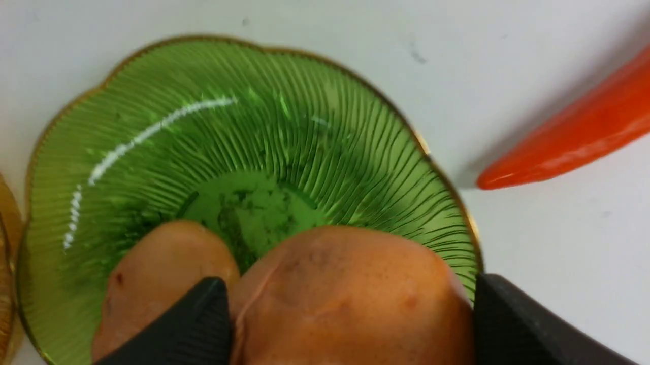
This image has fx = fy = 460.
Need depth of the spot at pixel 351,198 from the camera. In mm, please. 252 mm
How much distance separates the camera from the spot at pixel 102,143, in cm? 25.5 cm
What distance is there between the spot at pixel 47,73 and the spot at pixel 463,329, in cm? 30.8 cm
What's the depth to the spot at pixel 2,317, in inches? 12.0 in
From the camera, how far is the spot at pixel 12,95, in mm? 308 mm
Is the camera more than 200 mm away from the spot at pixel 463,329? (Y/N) N
